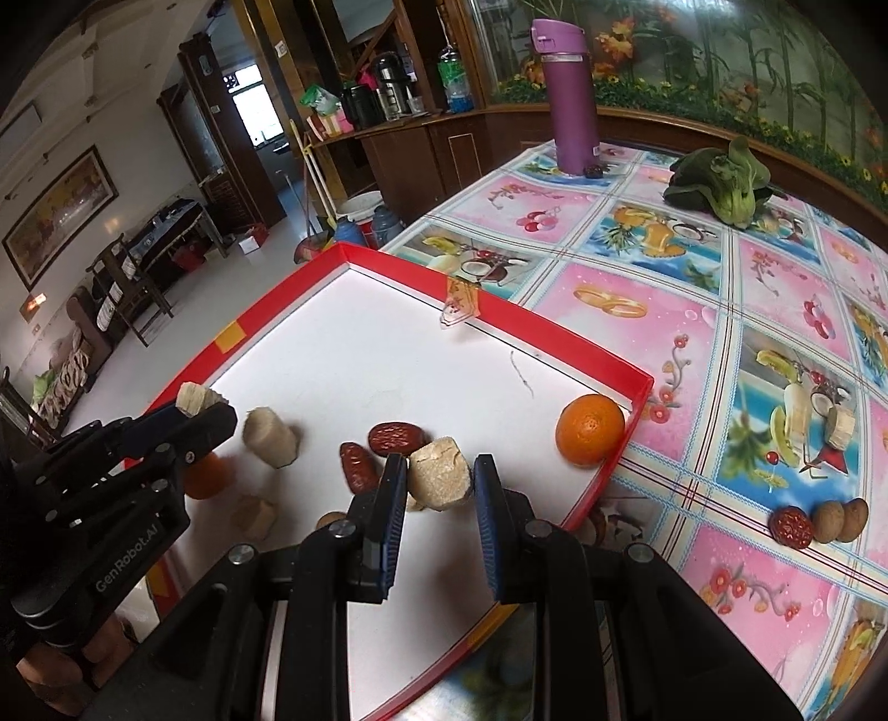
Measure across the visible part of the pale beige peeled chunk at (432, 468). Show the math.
Physical span ≈ 2.4 cm
Edges: (422, 447), (452, 506)
Span in pixels = sqrt((452 - 422)^2 + (506 - 447)^2) = 66 px
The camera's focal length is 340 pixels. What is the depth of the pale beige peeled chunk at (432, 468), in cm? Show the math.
Distance from the camera = focal length * physical span / span in pixels = 340 * 2.4 / 66 = 12.4 cm
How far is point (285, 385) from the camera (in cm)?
21.0
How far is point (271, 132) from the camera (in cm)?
357.9
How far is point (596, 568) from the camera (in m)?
0.07
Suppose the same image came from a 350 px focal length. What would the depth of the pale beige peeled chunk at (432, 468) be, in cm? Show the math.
Distance from the camera = focal length * physical span / span in pixels = 350 * 2.4 / 66 = 12.7 cm
